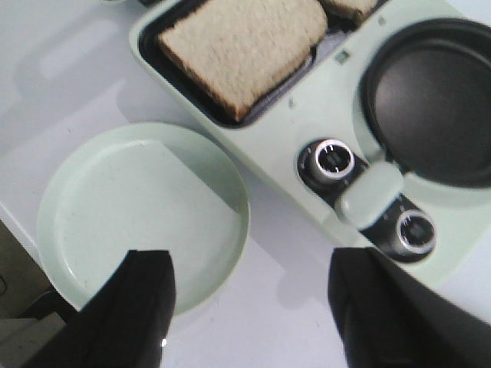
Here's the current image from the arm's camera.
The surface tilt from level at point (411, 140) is 16°.
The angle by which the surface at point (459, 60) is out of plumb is 84°.
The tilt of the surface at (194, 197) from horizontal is 2°.
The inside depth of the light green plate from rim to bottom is 0.015 metres.
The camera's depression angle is 75°.
